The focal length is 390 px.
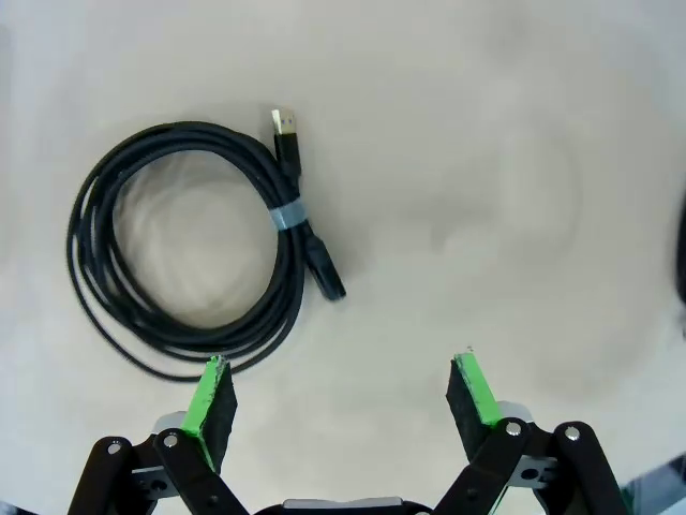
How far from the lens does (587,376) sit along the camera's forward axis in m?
0.247

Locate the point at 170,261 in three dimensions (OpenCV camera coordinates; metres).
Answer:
(-0.096, -0.002, 0.205)

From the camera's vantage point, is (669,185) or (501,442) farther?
(669,185)

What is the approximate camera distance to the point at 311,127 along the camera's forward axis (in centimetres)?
19.0

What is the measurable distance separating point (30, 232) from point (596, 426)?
0.458 metres

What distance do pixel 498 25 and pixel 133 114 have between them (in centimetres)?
20.9

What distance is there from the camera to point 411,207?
0.204 m

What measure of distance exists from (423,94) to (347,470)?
25.0cm

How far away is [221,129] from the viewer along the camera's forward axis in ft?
0.557

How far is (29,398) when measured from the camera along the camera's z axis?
0.228 m

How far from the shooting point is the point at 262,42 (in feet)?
0.576

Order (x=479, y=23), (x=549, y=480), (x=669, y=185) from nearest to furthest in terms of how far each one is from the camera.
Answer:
(x=549, y=480) < (x=479, y=23) < (x=669, y=185)

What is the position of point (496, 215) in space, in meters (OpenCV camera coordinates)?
(0.089, -0.028, 0.208)

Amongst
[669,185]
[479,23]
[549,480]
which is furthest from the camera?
[669,185]

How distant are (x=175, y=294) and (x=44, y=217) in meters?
0.103

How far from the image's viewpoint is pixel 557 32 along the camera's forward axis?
0.584 feet

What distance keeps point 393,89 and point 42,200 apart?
21.9 centimetres

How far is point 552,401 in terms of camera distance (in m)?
0.251

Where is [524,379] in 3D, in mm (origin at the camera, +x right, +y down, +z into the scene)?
(128, 80, 242)

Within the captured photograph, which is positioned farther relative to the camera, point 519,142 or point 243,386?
point 243,386

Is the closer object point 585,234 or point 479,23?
point 479,23

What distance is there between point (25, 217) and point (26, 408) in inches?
6.54

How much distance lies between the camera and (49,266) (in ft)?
0.658
